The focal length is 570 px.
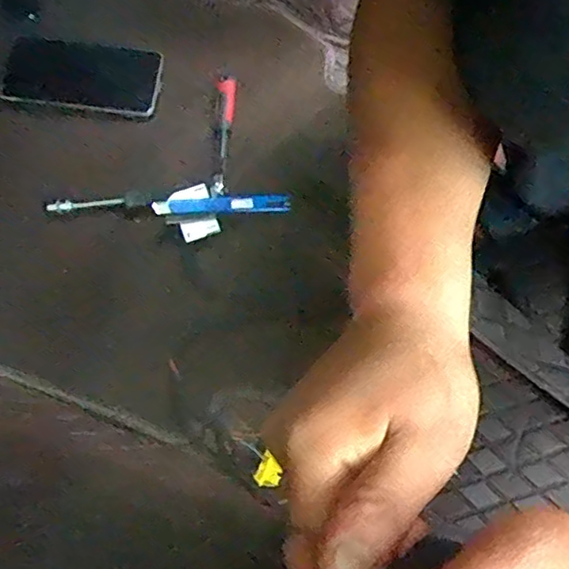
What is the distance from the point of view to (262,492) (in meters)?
0.478

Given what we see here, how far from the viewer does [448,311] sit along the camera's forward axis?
0.247 m

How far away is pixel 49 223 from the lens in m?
0.571

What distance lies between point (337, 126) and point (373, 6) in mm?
270

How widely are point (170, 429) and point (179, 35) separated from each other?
375mm

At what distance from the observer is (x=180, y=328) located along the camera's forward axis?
594 mm

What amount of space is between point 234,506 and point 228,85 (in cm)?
41.3

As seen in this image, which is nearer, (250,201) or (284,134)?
(250,201)

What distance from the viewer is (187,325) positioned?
58.5cm

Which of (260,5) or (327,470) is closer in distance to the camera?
(327,470)

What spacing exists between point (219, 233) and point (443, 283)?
326mm

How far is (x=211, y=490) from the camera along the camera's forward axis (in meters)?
0.472

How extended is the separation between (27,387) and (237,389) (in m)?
0.192

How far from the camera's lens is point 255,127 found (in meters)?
0.592

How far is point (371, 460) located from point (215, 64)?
587 millimetres

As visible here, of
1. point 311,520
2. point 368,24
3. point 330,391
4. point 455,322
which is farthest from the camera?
point 368,24

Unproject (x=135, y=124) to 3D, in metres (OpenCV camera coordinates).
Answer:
(-0.158, -0.169, 0.605)

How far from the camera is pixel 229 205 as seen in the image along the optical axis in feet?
1.755

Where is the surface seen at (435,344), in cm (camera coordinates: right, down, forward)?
(6.1, 2.4, 23.2)

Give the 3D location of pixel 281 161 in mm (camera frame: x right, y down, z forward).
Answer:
(-3, -128, 598)

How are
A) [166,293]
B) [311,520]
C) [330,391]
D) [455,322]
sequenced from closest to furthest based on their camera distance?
[311,520] → [330,391] → [455,322] → [166,293]

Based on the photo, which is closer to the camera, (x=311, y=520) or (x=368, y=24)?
(x=311, y=520)

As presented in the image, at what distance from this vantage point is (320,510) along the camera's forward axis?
0.642 ft
